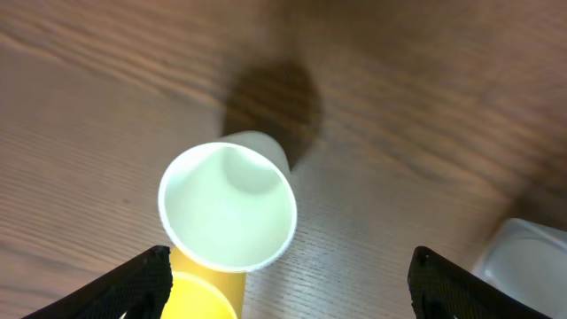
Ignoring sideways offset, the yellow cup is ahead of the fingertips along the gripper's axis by 1.9 in.
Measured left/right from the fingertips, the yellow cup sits 1.8 in left.
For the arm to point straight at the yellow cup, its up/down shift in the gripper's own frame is 2.9 in down.
